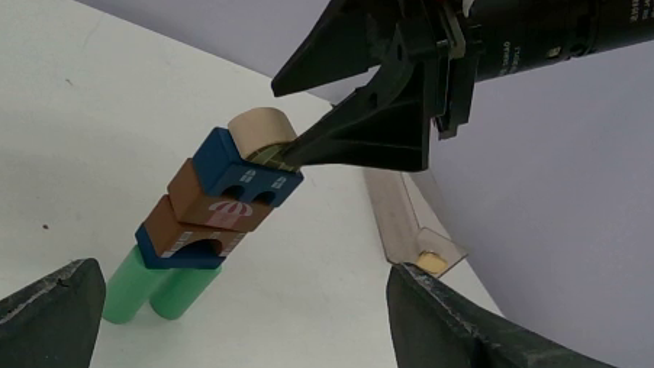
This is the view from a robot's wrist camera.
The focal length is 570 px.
sideways move to the brown brick at (195, 207) - Left: 3.6 cm
side shift to align with the blue block at (221, 168) - Left: 1.9 cm
gripper advance to level with the blue block at (221, 168) - 14.0 cm
